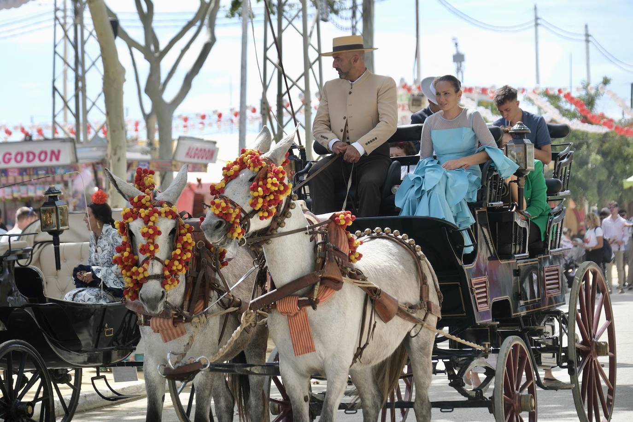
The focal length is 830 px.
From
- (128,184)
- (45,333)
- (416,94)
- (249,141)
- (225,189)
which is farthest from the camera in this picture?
(249,141)

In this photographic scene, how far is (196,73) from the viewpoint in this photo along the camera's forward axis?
58.6 ft

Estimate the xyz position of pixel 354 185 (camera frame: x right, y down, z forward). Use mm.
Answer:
(290, -195, 6320)

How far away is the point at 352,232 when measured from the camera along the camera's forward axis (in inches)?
237

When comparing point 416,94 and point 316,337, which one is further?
point 416,94

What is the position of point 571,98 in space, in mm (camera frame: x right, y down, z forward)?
(10475, -4636, 34094)

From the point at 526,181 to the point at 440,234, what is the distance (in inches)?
73.4

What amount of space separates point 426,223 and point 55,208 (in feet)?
9.11

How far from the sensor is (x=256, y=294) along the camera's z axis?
15.7 feet

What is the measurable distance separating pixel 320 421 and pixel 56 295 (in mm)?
4275

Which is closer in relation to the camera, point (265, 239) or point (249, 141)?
point (265, 239)

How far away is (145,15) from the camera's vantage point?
17.6 m

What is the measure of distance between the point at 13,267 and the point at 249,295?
1.74 m

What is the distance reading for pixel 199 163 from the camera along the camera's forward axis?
72.3 ft

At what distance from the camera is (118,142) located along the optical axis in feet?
43.3

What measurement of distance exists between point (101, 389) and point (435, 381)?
3.84 m

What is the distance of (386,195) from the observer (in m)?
6.22

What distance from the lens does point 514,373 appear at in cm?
562

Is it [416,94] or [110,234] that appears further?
[416,94]

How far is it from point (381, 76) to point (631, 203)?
33112 mm

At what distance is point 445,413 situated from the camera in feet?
25.2

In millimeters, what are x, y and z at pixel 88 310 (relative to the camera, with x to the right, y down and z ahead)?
(-1690, 738, 6133)

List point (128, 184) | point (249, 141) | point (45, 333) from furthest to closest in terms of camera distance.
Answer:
point (249, 141) > point (45, 333) > point (128, 184)
